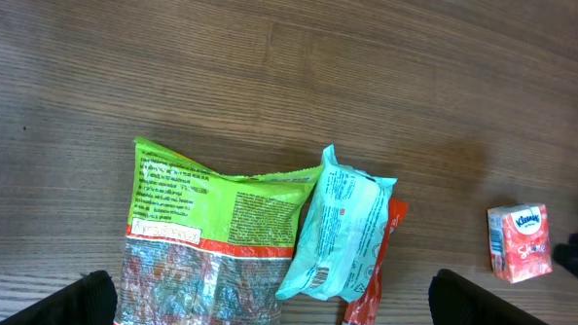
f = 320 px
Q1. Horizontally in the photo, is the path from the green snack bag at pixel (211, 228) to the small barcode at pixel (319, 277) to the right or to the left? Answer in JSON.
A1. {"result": "right"}

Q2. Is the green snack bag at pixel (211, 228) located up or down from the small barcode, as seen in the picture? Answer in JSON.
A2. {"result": "up"}

